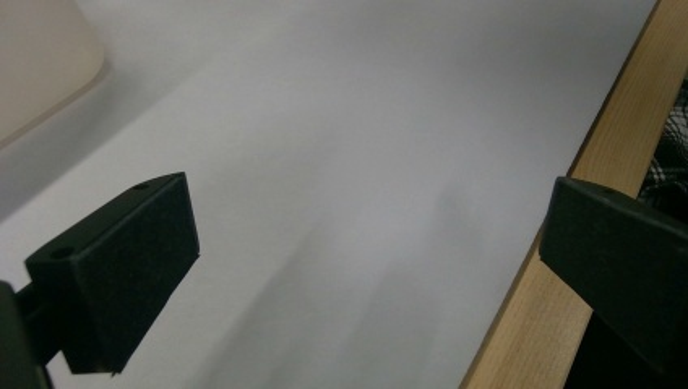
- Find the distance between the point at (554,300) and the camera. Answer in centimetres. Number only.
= 12.3
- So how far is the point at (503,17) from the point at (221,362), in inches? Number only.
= 9.0
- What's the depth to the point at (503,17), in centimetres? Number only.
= 20.6
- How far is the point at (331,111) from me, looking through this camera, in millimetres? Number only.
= 171
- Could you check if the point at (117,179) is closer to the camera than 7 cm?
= Nope
